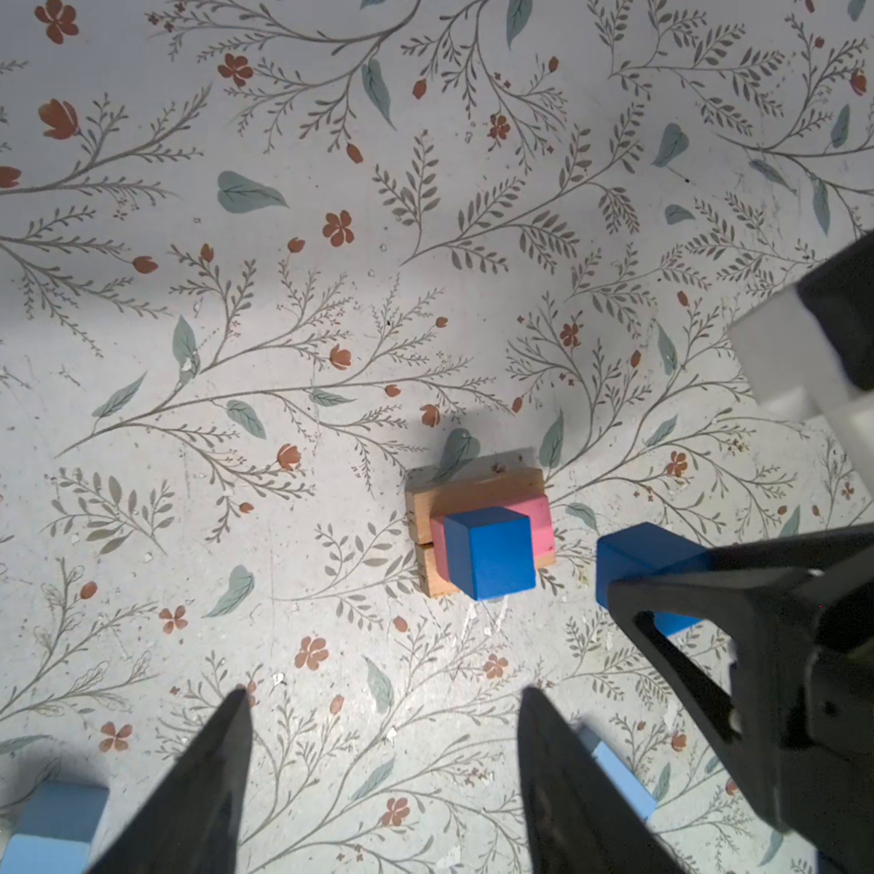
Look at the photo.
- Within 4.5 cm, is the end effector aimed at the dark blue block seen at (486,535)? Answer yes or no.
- No
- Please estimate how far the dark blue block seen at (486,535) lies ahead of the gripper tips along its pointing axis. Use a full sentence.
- The fingertips would draw level with the dark blue block seen at (486,535) after a forward move of 0.107 m.
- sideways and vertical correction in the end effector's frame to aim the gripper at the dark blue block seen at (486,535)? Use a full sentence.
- To center the dark blue block seen at (486,535) on the tool axis, the gripper moves 0.046 m right and 0.040 m down.
